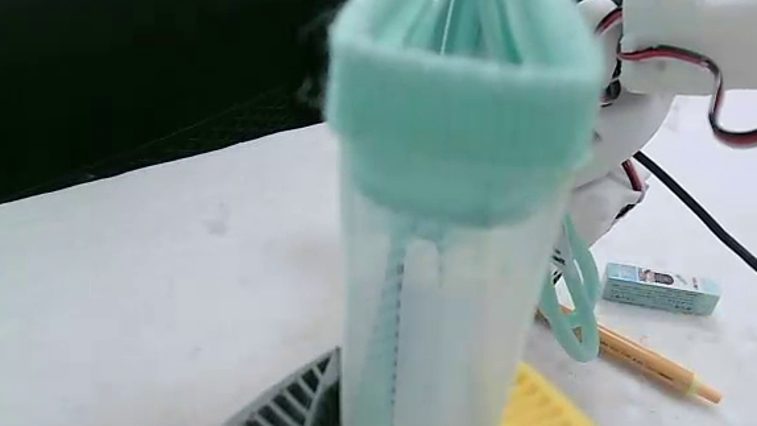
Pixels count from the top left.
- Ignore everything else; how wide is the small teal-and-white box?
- 0.019m
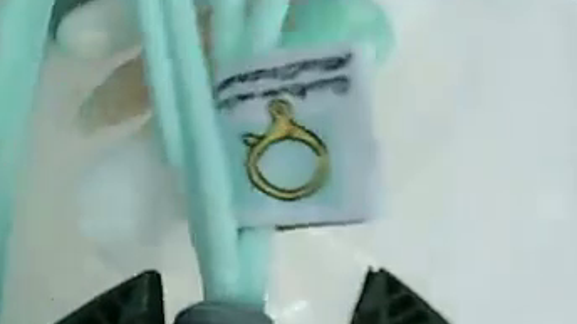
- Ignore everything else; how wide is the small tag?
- 0.025m
